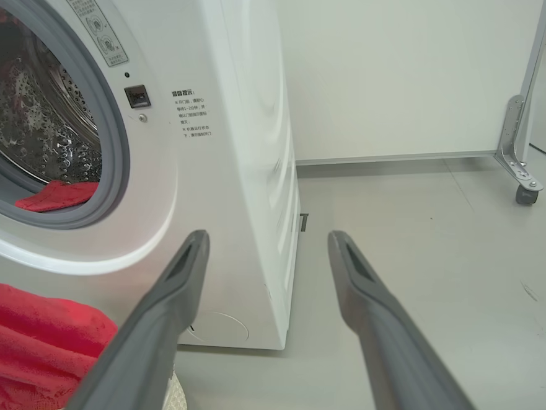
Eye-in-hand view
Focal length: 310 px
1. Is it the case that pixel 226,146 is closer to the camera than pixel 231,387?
Yes.
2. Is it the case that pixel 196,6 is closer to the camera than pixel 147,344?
No.
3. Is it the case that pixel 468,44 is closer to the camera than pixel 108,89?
No.
